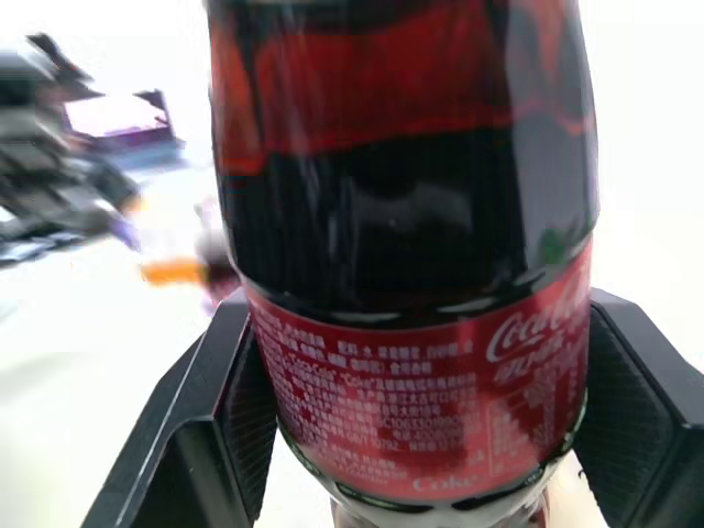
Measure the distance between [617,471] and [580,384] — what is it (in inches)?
0.56

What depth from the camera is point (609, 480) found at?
0.065 m

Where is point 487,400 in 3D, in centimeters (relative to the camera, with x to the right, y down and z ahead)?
(1.7, 1.7, 5.4)

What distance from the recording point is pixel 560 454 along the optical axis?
0.065 metres

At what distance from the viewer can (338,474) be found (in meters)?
0.062

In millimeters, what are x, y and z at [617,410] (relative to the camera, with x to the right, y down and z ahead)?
(40, 22, 63)

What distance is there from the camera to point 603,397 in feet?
0.217

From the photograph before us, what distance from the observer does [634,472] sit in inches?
2.38

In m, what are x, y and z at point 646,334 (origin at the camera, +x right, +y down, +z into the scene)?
(0.045, 0.011, 0.065)

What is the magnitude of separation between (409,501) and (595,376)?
0.035 meters

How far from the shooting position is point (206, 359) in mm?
64

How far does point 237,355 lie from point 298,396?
0.012 m

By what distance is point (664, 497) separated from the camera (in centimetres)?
5.7

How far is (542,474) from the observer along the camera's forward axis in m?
0.064

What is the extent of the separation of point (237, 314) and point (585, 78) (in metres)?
0.062

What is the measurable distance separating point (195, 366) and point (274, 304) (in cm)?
1.8

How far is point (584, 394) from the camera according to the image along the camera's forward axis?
0.218 ft
